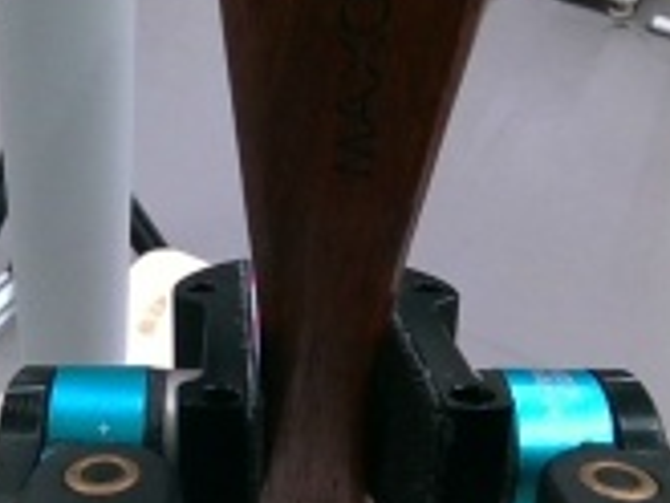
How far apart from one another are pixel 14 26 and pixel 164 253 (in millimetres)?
557

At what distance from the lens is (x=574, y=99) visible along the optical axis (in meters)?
2.389

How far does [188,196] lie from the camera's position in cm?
174.1

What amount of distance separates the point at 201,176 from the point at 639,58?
4.874 feet

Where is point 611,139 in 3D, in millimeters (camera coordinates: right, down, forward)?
(652, -265, 2230)

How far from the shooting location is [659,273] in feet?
5.945

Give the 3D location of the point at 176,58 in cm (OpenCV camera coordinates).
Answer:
(-40.1, -48.2, 220.3)

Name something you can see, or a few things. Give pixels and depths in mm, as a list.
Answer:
- pole [62,70]: 119 mm

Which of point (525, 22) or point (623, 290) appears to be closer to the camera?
point (623, 290)

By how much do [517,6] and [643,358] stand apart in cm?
157.5

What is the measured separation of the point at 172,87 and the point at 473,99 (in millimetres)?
757

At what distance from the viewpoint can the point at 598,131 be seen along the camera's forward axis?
225.8cm

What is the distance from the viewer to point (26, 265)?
0.454 feet

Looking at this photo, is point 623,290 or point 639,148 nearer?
point 623,290

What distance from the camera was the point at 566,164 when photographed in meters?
2.108

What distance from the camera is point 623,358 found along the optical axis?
1583mm

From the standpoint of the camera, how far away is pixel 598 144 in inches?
86.86
